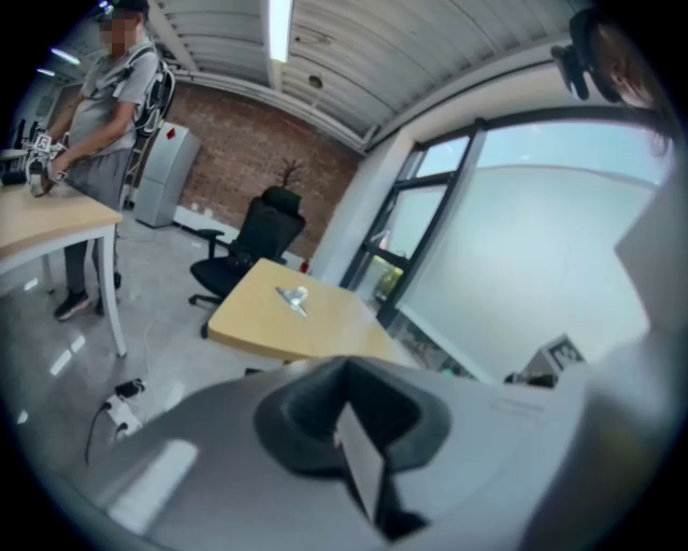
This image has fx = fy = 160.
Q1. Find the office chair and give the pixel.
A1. (254, 232)

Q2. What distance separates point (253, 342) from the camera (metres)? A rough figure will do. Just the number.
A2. 0.3

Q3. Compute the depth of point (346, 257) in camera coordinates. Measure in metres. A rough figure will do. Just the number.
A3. 2.0

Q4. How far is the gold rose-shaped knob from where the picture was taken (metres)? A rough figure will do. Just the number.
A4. Gold rose-shaped knob not visible

